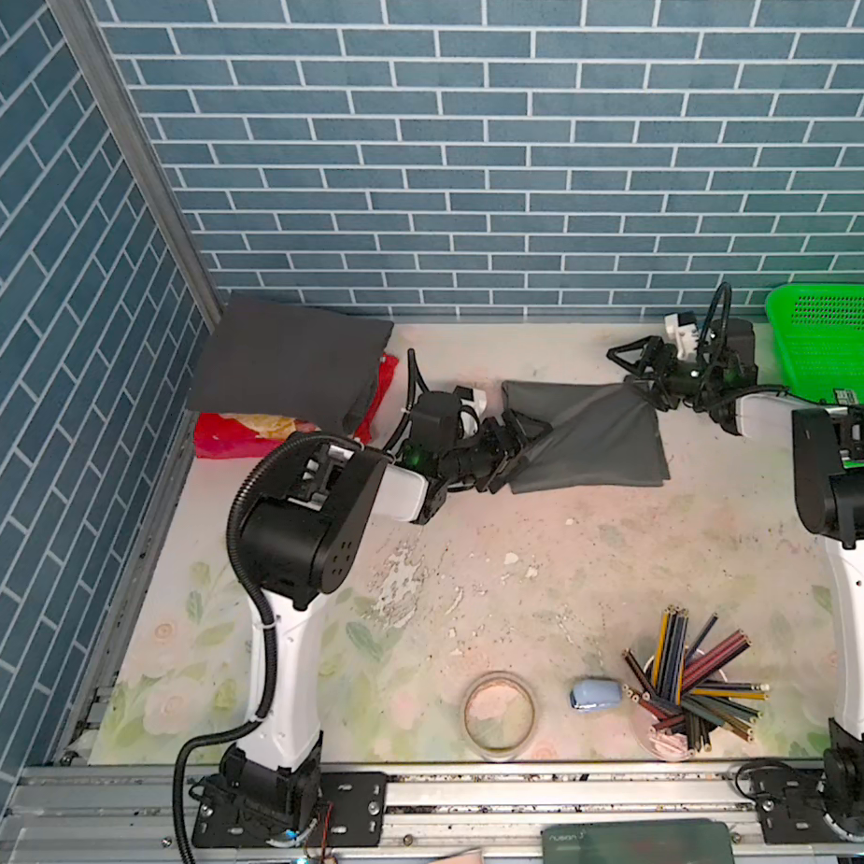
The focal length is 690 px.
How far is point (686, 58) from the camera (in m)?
0.912
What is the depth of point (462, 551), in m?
0.952
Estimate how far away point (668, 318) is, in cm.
109.0
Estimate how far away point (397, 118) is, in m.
0.976
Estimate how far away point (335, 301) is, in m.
1.235
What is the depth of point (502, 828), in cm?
74.4
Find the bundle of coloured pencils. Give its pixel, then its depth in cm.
(681, 683), 76.0 cm
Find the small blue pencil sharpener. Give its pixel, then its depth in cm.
(586, 696), 79.3 cm
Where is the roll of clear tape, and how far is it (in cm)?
(500, 715), 81.7 cm
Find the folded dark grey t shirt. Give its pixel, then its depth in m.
(270, 356), 1.006 m
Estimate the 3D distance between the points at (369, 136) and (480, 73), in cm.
19.0
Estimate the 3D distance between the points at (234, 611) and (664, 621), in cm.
55.8
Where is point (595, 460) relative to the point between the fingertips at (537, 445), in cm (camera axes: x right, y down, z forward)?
8.7, 2.5, 1.5
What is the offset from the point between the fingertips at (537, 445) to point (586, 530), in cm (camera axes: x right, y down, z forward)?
6.8, 11.8, -3.4
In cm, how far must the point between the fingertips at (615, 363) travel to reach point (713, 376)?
18.8
